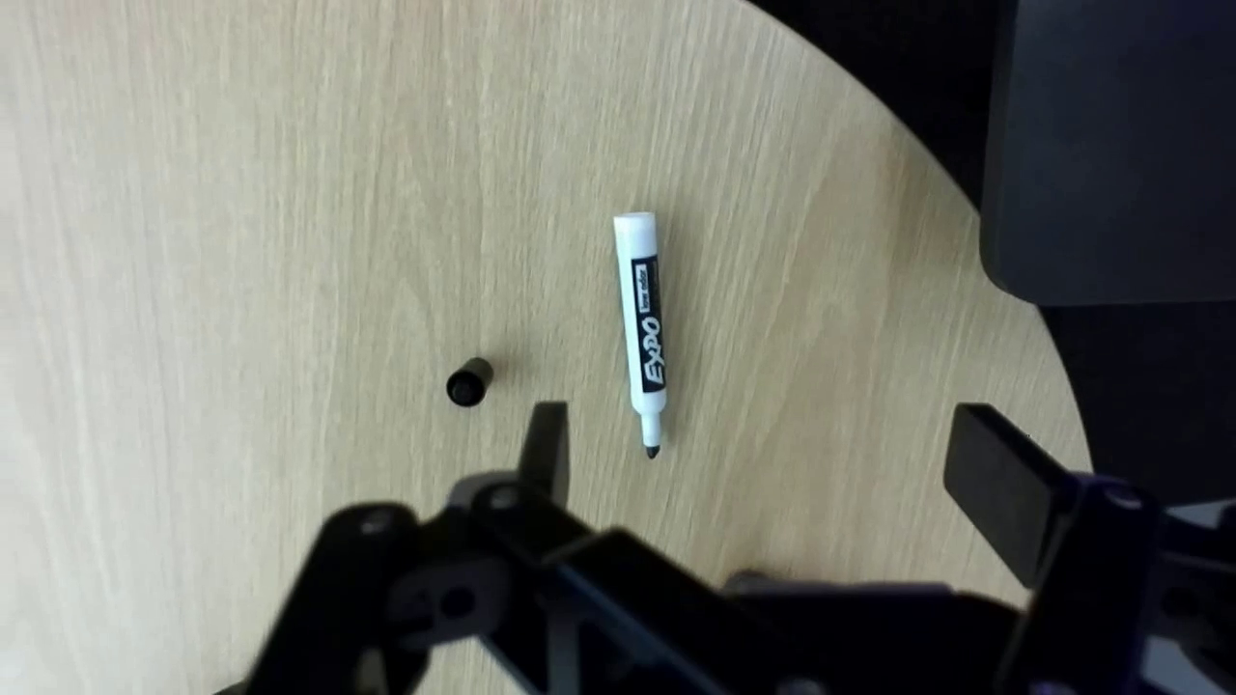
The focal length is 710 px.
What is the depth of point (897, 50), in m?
0.299
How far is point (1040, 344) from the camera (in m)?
0.333
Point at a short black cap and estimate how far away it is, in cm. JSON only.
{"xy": [469, 379], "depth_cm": 32.7}
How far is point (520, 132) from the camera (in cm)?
31.6
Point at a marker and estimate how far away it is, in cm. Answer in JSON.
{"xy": [637, 223], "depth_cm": 31.1}
